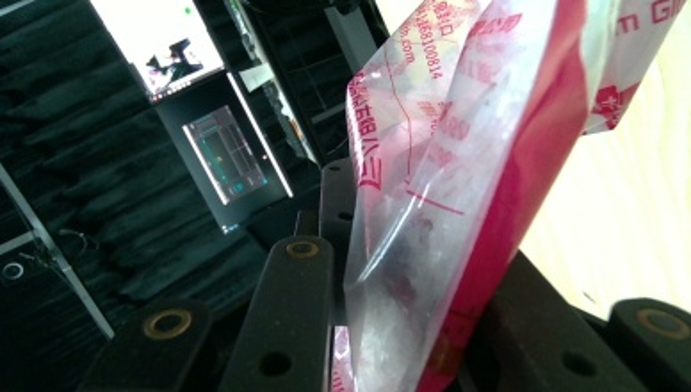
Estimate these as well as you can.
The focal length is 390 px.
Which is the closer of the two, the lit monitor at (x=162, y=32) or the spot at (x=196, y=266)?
lit monitor at (x=162, y=32)
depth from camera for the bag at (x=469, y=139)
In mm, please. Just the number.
63
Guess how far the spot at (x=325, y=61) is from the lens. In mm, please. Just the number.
1932
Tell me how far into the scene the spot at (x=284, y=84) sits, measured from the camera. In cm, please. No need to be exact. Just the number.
126
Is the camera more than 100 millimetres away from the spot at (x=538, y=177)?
no
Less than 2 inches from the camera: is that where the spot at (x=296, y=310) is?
no
